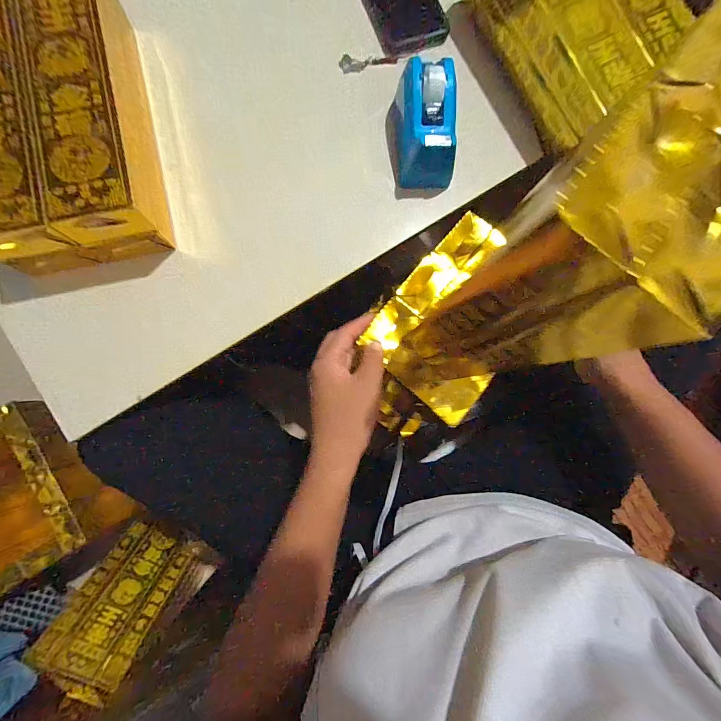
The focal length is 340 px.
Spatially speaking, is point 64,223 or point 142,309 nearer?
point 64,223

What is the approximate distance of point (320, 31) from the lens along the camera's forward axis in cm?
39.0

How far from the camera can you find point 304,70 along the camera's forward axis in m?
0.390

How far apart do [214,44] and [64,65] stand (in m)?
0.165

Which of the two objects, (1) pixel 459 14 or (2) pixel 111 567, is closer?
(1) pixel 459 14

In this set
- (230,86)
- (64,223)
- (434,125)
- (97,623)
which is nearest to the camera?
(64,223)

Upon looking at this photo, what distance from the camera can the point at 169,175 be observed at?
360mm

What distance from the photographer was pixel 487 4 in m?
0.378

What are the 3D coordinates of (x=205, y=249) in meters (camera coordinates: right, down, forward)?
(-0.160, -0.115, 0.358)

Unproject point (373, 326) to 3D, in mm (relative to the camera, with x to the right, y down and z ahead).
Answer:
(14, -37, 370)

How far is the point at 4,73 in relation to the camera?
28.8 cm

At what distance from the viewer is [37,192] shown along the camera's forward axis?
11.01 inches

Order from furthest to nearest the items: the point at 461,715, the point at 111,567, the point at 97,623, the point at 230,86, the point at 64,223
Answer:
the point at 111,567 > the point at 97,623 > the point at 230,86 > the point at 64,223 > the point at 461,715

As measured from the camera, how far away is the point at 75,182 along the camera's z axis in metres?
0.280

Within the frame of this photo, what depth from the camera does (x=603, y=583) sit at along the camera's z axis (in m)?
0.215

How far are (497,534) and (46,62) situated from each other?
1.810ft

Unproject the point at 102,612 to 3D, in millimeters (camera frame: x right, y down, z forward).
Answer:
(-409, 400, 553)

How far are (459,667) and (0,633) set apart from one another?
837mm

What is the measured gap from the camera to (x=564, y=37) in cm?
32.6

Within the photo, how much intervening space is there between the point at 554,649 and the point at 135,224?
0.421 meters

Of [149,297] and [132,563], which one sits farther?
[132,563]

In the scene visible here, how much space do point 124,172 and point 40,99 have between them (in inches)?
3.72
